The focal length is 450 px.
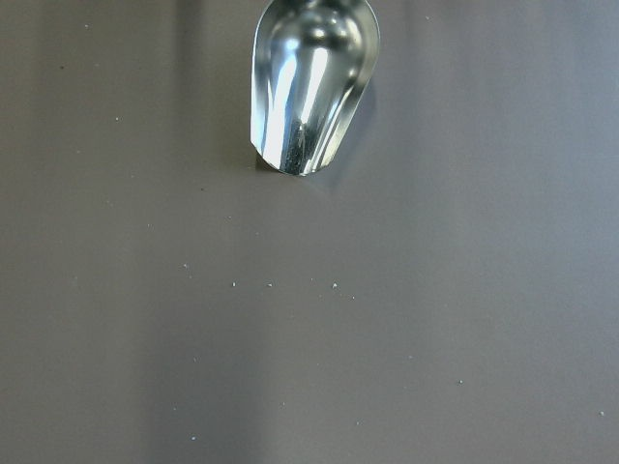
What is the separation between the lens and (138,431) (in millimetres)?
347

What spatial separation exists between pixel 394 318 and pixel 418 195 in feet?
0.34

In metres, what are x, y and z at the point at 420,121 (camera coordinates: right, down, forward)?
(0.093, -0.093, 0.379)

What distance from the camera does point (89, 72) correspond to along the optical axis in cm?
39.1

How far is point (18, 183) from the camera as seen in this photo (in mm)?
377

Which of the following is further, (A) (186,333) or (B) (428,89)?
(B) (428,89)

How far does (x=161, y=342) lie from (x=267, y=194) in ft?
0.48

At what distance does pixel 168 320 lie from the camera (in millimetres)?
359

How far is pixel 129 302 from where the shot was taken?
1.186 ft

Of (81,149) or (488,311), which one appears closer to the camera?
(488,311)

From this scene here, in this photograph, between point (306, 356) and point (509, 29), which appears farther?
point (509, 29)

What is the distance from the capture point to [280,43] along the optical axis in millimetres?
361

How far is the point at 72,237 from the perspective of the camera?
1.213ft

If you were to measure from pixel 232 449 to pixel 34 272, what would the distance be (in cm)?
21.5

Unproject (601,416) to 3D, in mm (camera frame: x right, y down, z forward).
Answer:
(224, 143, 343)

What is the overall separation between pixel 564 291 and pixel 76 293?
39.3 cm

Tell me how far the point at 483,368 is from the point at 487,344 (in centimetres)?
1.9

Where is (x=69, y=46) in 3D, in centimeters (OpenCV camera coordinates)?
(-21.4, -16.3, 39.5)

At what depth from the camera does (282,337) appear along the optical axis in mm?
356

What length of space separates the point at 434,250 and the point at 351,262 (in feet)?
0.22

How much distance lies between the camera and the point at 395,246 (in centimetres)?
36.4
